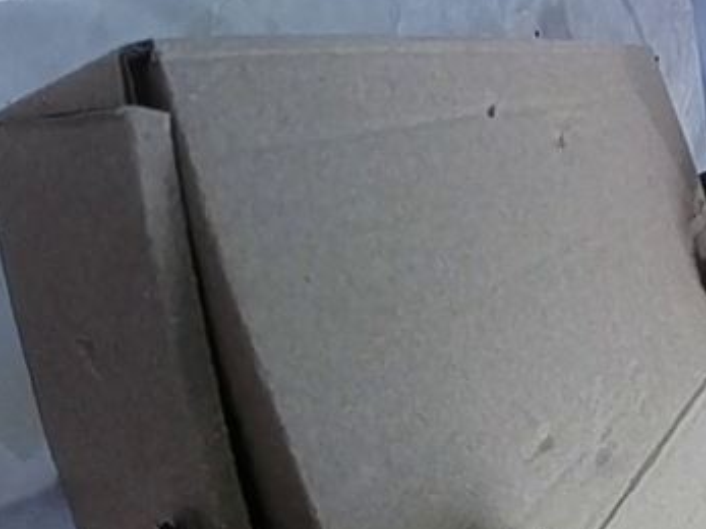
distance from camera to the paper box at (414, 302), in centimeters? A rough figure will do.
~10cm.
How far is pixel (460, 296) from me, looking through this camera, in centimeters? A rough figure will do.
~11cm.
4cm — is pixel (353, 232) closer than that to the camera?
No.
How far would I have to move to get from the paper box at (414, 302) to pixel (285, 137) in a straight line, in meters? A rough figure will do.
~0.03m.
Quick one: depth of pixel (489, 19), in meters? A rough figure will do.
~0.24m.
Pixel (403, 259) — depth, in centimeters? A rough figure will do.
~10cm.
